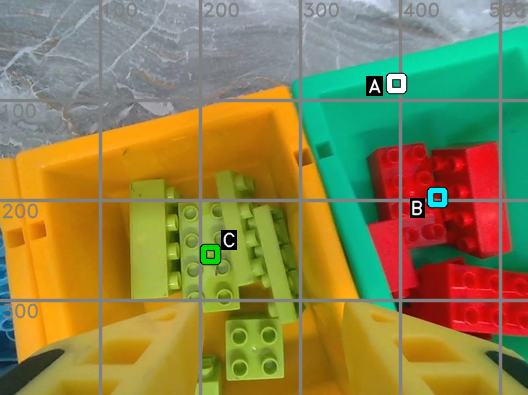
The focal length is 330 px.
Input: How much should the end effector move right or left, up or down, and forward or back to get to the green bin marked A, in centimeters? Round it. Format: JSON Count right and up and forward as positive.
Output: {"right_cm": 6, "up_cm": 6, "forward_cm": 9}
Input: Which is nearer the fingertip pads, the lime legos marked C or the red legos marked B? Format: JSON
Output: {"estimate": "lime legos"}
